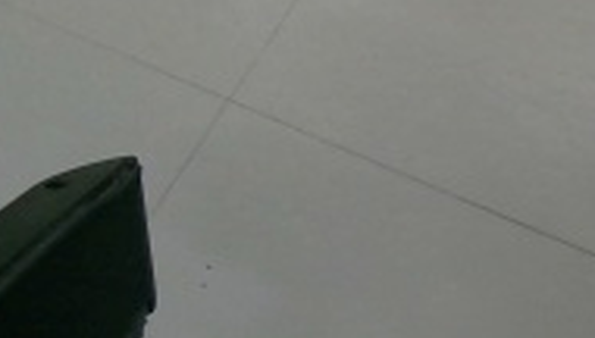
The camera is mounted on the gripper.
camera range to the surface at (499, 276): 17.0 cm
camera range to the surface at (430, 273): 17.5 cm
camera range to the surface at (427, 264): 17.6 cm
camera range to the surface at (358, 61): 20.7 cm
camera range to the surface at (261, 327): 18.0 cm
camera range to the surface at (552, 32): 19.5 cm
